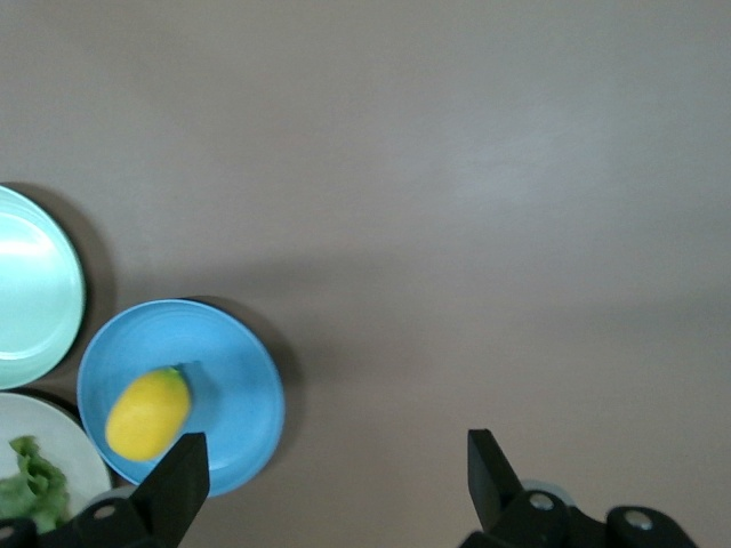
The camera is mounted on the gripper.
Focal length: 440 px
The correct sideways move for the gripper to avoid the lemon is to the right.
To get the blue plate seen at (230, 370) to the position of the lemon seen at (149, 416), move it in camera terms 58 mm left, 31 mm down and 42 mm back.
